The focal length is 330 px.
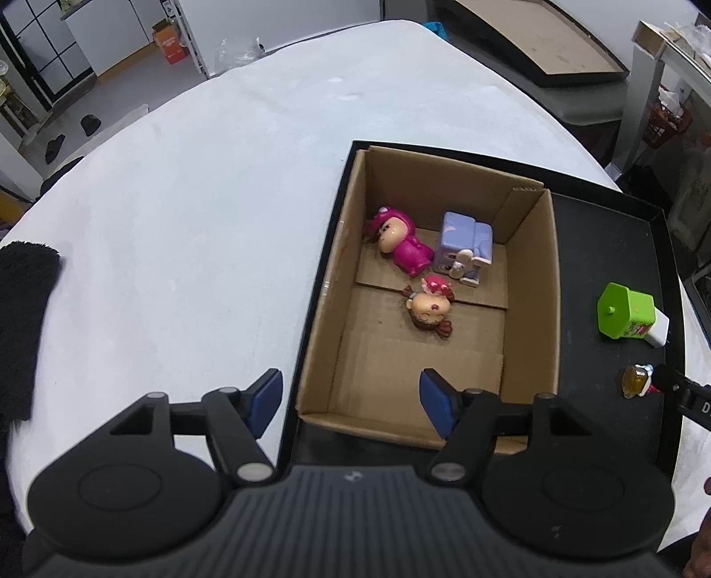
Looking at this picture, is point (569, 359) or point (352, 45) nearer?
point (569, 359)

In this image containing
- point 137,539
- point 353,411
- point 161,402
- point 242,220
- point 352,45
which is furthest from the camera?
point 352,45

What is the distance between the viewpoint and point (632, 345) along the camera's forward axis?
244 millimetres

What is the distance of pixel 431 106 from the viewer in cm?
37.5

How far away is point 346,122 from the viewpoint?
0.374 m

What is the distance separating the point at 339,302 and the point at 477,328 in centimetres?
12.0

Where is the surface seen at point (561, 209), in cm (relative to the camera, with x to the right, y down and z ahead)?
(22.8, -9.3, 29.9)

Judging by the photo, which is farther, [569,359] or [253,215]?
[253,215]

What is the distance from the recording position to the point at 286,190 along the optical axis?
0.338 m

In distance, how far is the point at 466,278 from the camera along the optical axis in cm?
26.2

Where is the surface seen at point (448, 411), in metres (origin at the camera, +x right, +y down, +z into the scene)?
(0.031, 0.038, 0.099)

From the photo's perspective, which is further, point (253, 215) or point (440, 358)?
point (253, 215)

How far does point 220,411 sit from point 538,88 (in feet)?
2.016

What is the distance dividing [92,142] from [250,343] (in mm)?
1660

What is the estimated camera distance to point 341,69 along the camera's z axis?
1.396 ft

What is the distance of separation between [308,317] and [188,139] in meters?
0.348

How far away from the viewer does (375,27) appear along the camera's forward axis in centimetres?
47.7

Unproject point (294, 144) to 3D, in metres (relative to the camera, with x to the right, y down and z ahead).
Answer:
(-0.069, -0.182, 0.366)

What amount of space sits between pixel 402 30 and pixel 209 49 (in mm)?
995

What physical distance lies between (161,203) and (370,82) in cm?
33.2

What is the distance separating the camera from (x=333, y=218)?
28.4 centimetres

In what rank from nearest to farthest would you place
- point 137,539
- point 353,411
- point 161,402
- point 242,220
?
point 137,539, point 161,402, point 353,411, point 242,220

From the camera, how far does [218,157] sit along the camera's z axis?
1.224ft
